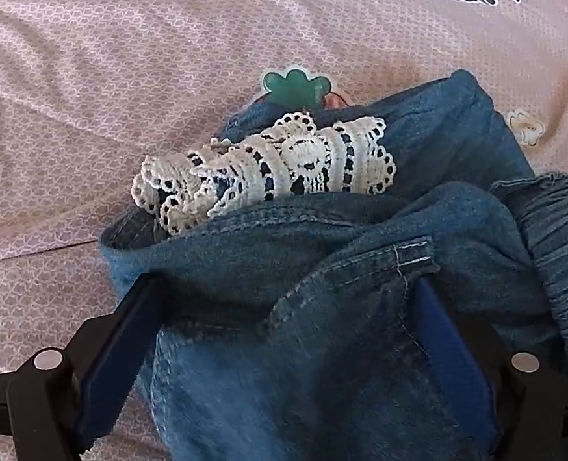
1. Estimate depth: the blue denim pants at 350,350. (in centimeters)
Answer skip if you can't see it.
9.8 centimeters
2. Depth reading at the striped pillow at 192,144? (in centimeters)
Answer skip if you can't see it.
skip
